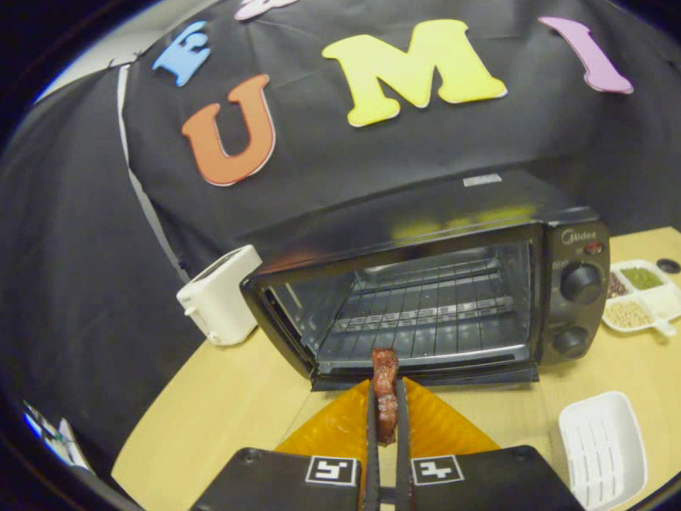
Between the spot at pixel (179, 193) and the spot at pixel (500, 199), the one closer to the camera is the spot at pixel (500, 199).
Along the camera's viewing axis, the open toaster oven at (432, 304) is fourteen inches out.
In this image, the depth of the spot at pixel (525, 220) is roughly seven inches.
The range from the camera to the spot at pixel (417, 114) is nineteen inches.
